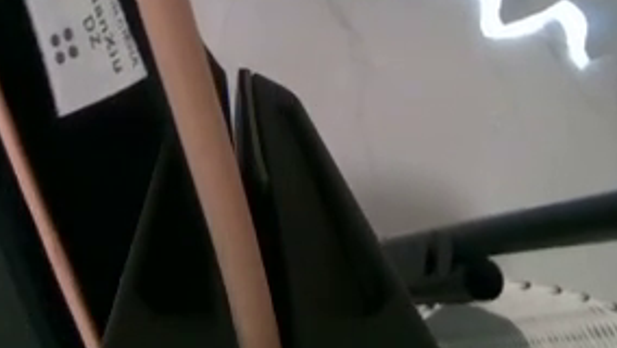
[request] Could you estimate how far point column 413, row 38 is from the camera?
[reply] Close to 1.33 metres.
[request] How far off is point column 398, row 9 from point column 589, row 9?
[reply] About 0.40 metres apart.
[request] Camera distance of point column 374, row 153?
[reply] I'd estimate 1.26 metres.
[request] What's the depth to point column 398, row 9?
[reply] About 1.33 metres.
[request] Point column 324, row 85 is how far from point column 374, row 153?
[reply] Approximately 0.14 metres.
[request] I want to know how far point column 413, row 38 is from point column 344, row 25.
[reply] About 0.14 metres, straight-line.
